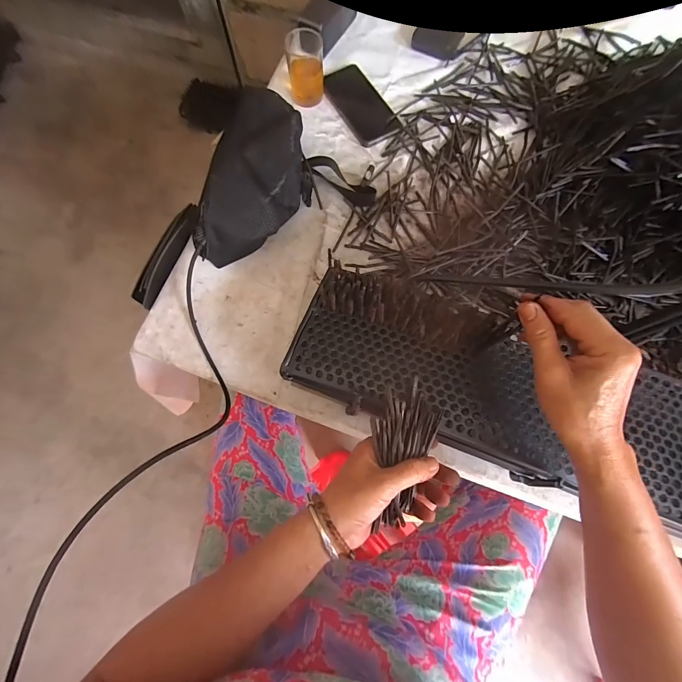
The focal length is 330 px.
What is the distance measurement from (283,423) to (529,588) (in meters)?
0.388

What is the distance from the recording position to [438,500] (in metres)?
0.297

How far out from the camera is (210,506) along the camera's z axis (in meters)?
0.448

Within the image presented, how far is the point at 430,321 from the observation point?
1.205 feet

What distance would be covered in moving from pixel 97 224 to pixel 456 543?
1575 mm

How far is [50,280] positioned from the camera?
1218 millimetres

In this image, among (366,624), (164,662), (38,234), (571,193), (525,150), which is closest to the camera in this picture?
(164,662)

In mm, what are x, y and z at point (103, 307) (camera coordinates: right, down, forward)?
(-1015, -142, 1399)

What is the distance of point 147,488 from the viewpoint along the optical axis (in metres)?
0.946

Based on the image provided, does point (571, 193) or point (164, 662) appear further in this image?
point (571, 193)

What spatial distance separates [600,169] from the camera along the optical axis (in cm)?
46.8

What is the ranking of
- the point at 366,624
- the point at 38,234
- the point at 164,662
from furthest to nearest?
the point at 38,234 > the point at 366,624 > the point at 164,662

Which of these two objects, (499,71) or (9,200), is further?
(9,200)

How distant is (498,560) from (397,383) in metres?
0.281

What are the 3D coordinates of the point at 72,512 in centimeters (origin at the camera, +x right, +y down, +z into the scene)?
(-75.0, 48.0, 91.5)

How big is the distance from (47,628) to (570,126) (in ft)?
5.213

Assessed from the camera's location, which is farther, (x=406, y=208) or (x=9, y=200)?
(x=9, y=200)

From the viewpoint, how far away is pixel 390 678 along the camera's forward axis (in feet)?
0.914

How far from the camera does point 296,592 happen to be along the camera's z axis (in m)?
0.278

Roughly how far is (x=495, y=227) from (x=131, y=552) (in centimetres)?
122.2

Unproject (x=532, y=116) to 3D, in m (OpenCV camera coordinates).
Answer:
(0.314, -0.368, 0.537)

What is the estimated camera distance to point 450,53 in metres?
0.584

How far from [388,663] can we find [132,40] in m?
2.004
